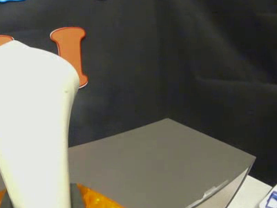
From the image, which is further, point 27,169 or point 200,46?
point 200,46

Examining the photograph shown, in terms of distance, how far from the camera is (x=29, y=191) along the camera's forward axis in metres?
0.104

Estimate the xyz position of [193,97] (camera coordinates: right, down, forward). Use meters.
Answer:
(0.311, -0.035, 1.231)

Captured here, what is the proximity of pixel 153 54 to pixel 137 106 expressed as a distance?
0.343 m

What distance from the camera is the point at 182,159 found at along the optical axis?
483 mm

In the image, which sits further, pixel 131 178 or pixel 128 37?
pixel 128 37

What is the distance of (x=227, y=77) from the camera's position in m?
1.074

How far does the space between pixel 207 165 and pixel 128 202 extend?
203 millimetres

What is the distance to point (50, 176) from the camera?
0.112m

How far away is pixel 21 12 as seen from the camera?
75.3 cm

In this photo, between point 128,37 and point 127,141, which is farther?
point 128,37

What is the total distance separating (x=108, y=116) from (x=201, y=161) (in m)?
0.787

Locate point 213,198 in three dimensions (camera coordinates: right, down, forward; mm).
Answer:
(157, 186, 367)

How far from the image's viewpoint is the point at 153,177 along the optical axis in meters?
0.412

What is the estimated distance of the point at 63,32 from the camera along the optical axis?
2.987ft

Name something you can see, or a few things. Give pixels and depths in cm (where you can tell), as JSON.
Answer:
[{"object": "cream-white plastic garment steamer", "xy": [26, 115]}, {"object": "grey flat-topped counter", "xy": [160, 167], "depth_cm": 44.7}]

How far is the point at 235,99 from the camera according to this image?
3.517ft

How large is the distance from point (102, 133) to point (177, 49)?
664 millimetres
